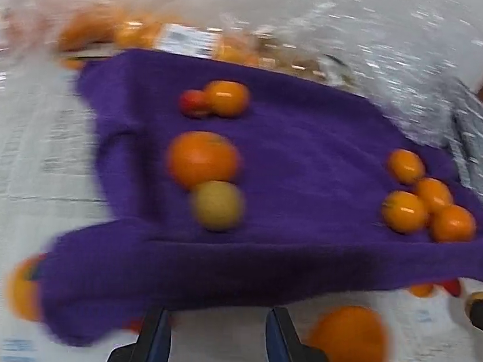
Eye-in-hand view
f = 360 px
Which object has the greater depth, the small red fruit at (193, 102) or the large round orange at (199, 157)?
The small red fruit.
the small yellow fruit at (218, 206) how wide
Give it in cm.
2.8 cm.
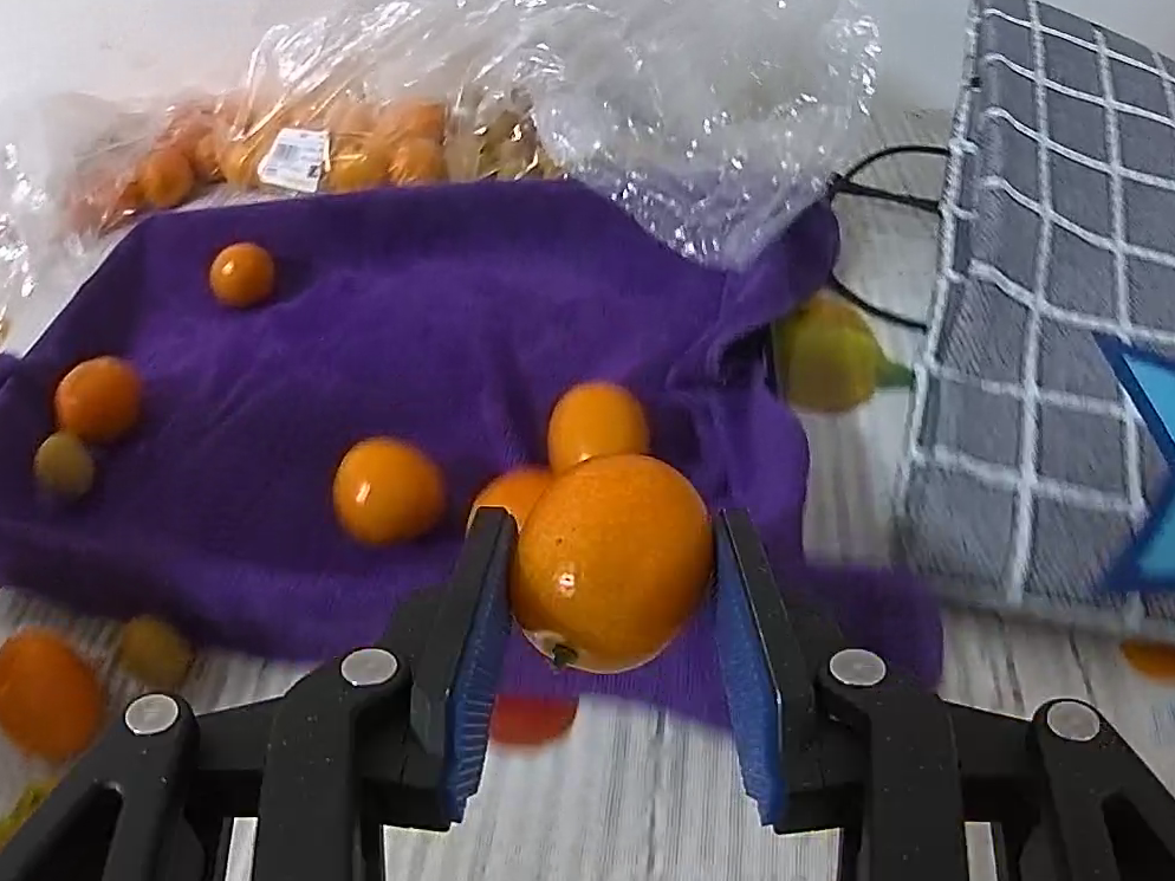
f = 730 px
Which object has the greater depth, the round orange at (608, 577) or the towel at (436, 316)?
The towel.
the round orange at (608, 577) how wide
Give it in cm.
2.9 cm.
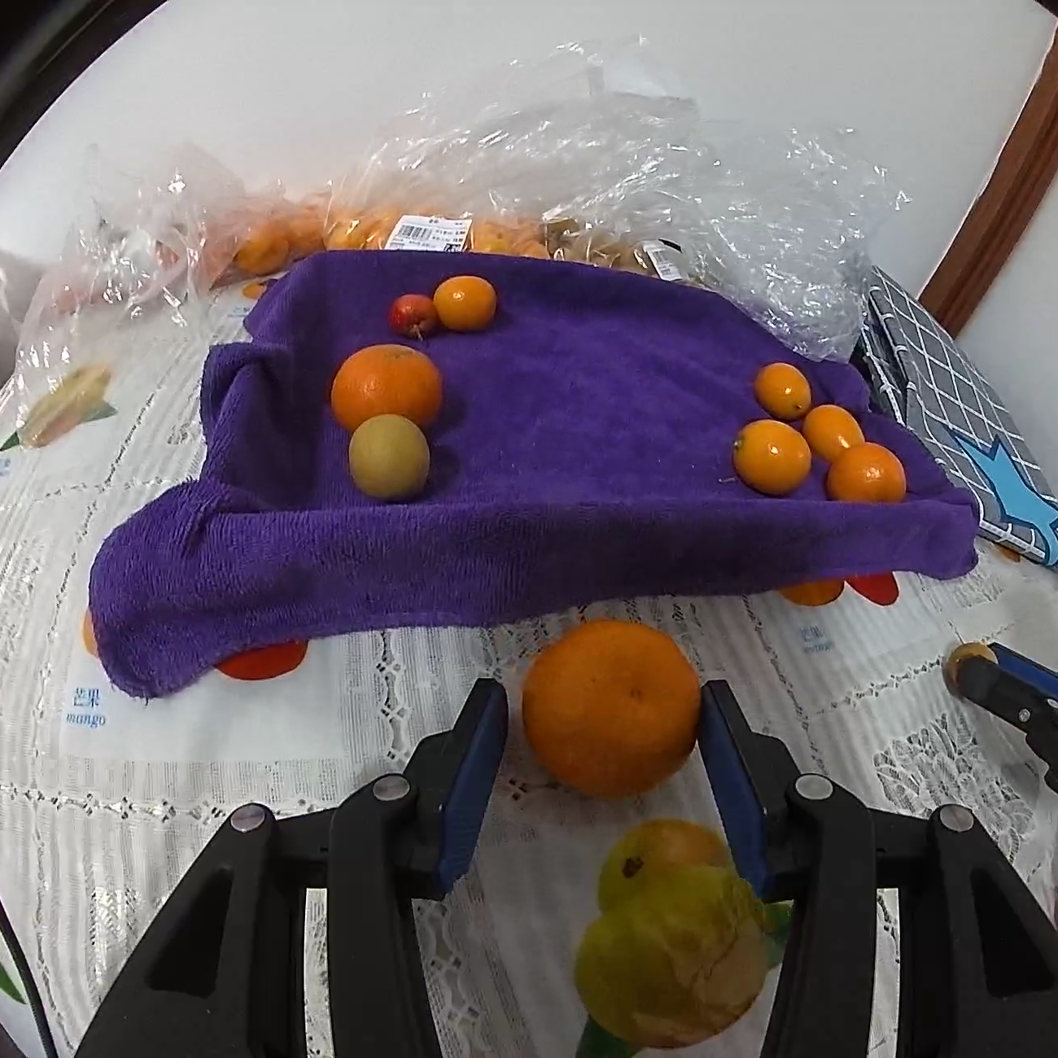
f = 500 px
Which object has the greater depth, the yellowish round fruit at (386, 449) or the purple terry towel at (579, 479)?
The purple terry towel.
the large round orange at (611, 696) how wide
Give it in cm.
4.0 cm.
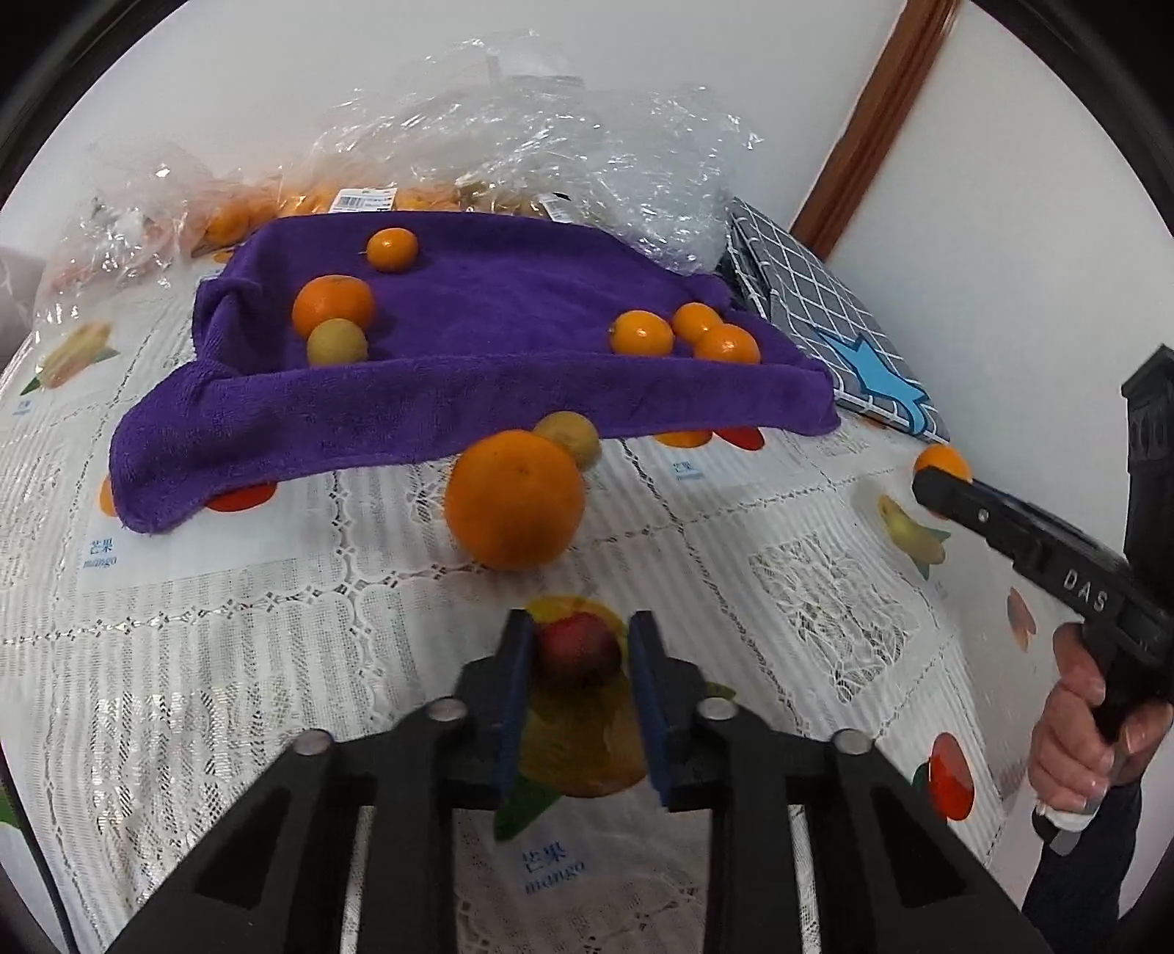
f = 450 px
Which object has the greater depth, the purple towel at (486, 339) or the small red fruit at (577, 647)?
The purple towel.
